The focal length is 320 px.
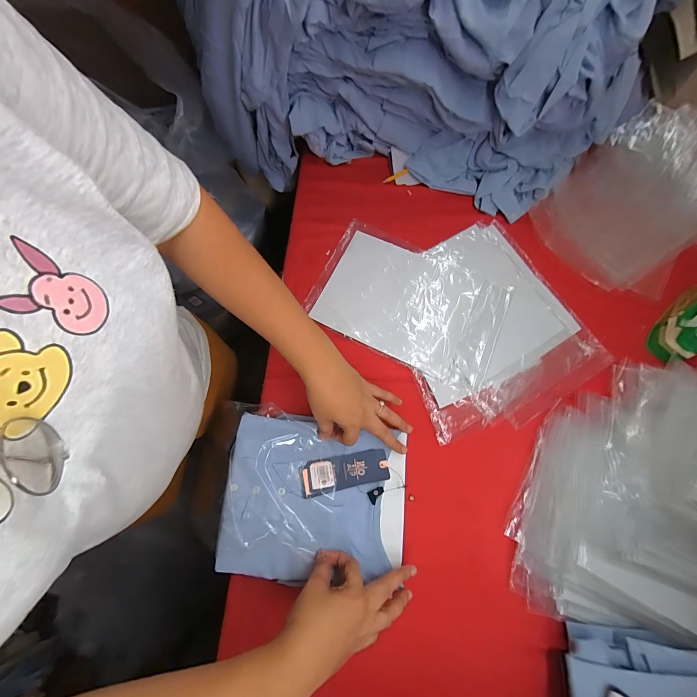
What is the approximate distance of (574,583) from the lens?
0.44 meters

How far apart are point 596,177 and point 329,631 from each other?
91.5cm

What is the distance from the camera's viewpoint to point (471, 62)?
0.49m

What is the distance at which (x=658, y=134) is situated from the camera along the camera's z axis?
2.168 ft

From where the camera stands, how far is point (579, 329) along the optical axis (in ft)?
1.89

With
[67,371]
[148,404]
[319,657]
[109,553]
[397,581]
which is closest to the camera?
[67,371]

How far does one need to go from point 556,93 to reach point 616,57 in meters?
0.12

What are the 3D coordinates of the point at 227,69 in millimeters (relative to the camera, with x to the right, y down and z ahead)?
(-209, -479, 545)

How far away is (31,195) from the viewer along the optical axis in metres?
0.17

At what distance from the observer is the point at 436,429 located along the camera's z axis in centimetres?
51.1

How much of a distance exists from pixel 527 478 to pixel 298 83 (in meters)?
0.77

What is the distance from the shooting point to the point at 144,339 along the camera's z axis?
238mm

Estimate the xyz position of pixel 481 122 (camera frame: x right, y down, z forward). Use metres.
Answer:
(0.240, -0.408, 0.573)

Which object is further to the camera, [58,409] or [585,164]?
[585,164]

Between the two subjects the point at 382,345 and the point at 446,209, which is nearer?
the point at 382,345

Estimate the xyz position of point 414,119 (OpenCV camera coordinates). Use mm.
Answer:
(124, -429, 595)

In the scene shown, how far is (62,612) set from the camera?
84.1cm

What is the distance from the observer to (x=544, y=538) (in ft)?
1.49

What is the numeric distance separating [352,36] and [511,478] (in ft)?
2.40

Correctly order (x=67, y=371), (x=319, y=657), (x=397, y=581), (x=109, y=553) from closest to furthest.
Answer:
(x=67, y=371) → (x=319, y=657) → (x=397, y=581) → (x=109, y=553)

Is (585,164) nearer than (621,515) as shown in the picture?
No

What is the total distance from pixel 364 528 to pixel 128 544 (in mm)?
757

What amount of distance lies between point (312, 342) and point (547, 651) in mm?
531
